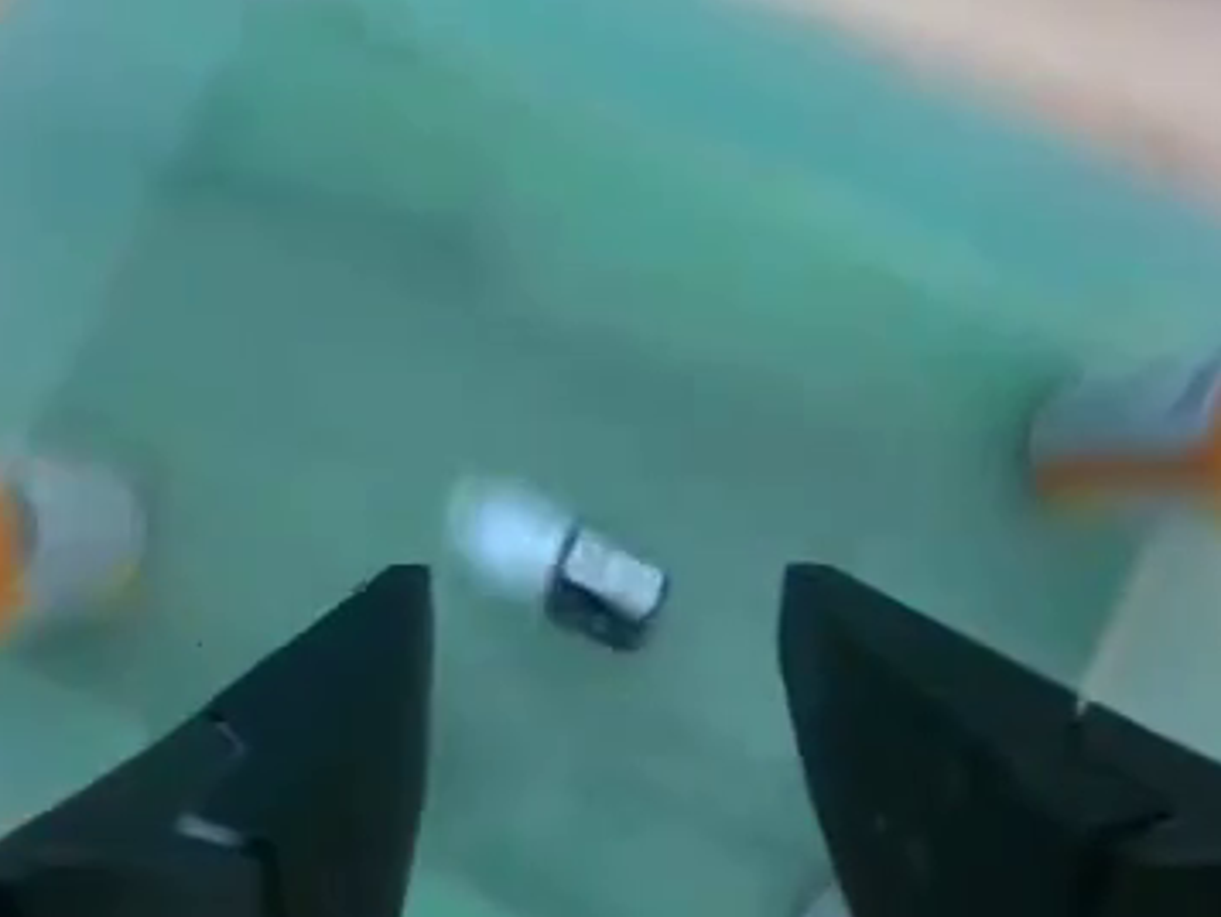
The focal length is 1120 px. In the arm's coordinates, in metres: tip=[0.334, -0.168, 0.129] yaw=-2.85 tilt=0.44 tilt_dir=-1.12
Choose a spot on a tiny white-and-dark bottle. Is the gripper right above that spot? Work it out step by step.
Tiny white-and-dark bottle: pixel (566, 559)
Going straight down, the gripper lands at: (622, 571)
Error right in the image ≈ -0.012 m
Error up in the image ≈ 0.002 m
Image right, in the arm's axes = (cos(yaw), sin(yaw)) = (cos(-2.85), sin(-2.85)) = (-0.958, -0.287)
Image up, in the arm's axes = (-sin(yaw), cos(yaw)) = (0.287, -0.958)
Move = error right × image right + error up × image up = -0.012 × (-0.958, -0.287) + 0.002 × (0.287, -0.958) = (0.012, 0.002) m
Target = tip + move = (0.334, -0.168) + (0.012, 0.002) = (0.346, -0.166) m
Length of the move = √(0.012² + 0.002²) = 0.012 m
Lined up (within 0.02 m)? 0.012 < 0.02, so yes
